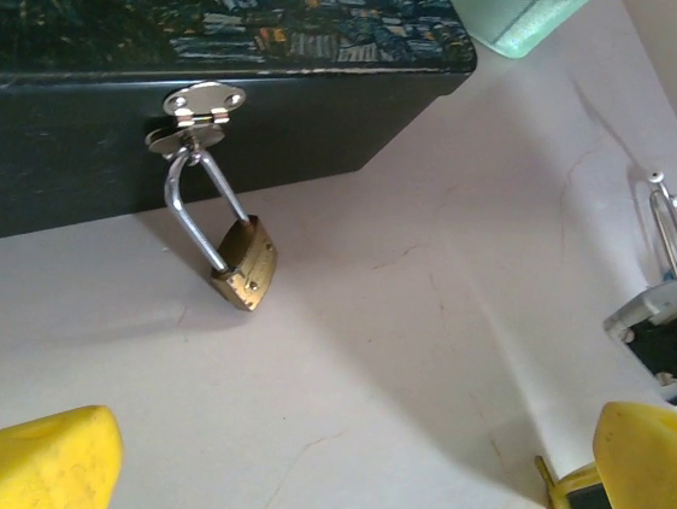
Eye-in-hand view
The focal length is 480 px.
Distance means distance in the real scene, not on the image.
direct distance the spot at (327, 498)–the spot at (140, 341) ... 9.4 cm
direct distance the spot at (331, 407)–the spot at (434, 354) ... 6.5 cm
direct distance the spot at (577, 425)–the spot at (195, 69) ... 27.6 cm
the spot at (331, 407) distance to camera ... 20.1 cm
